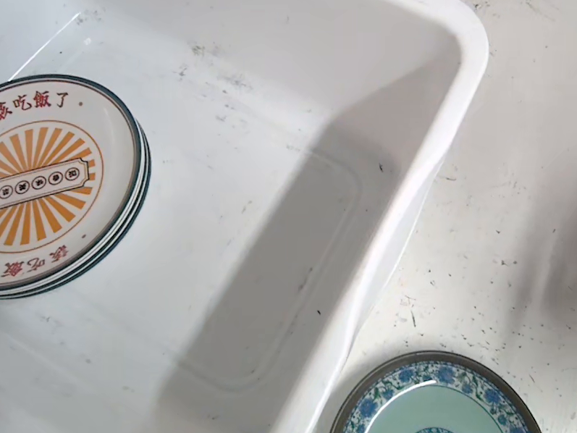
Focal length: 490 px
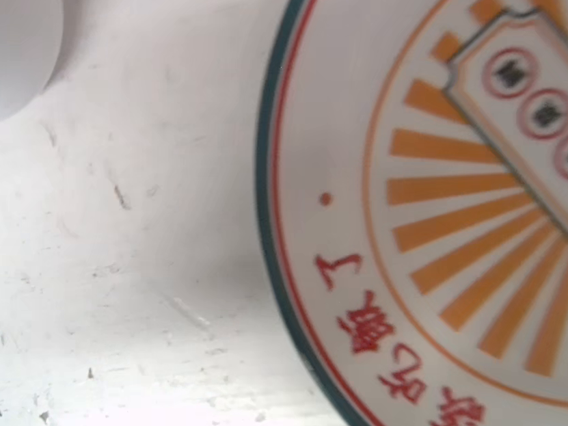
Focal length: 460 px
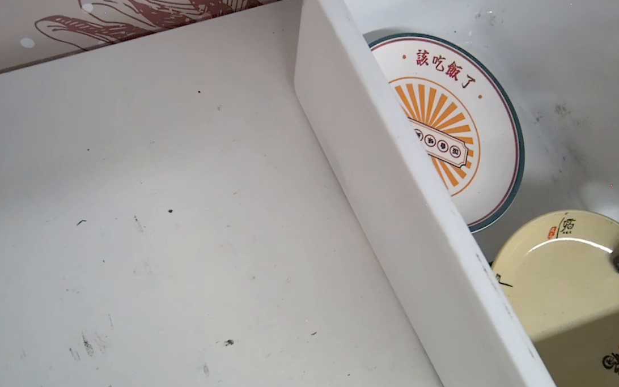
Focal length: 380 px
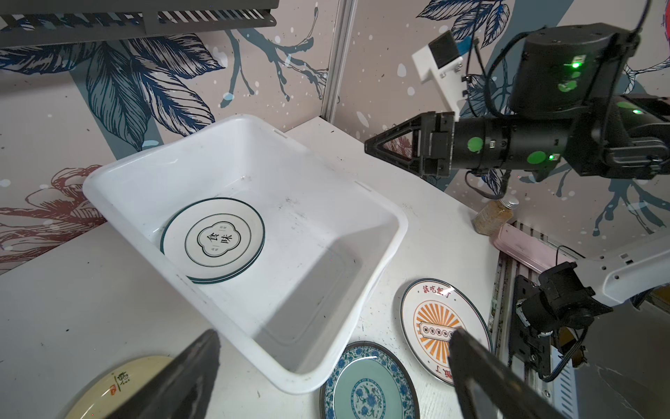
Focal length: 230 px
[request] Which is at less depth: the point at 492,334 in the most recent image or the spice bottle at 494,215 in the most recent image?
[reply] The point at 492,334 in the most recent image.
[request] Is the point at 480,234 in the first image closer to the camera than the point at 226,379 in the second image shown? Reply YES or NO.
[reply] NO.
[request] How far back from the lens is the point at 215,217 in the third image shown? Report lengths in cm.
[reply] 31.2 centimetres.
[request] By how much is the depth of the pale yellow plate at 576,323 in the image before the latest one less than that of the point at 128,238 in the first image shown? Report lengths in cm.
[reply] 10.0 centimetres.
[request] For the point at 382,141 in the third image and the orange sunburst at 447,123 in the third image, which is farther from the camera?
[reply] The orange sunburst at 447,123 in the third image.
